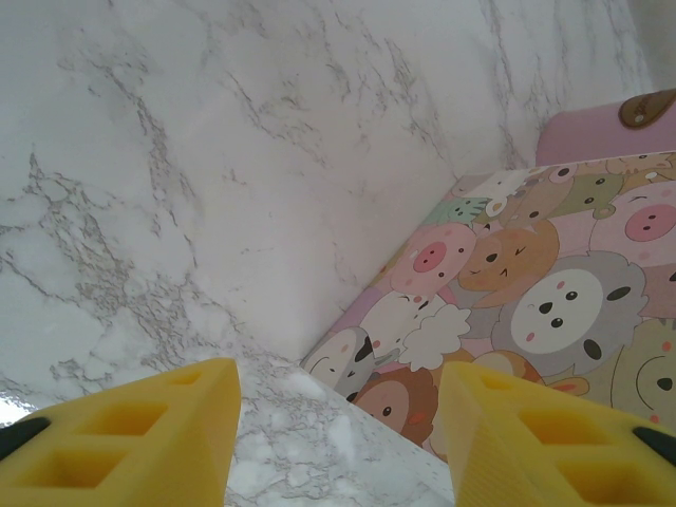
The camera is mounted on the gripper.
- the paper bag at (528, 307) z distance from camera: 20.3 cm
- the spot at (123, 76) z distance from camera: 20.9 cm
- the spot at (182, 119) z distance from camera: 22.7 cm
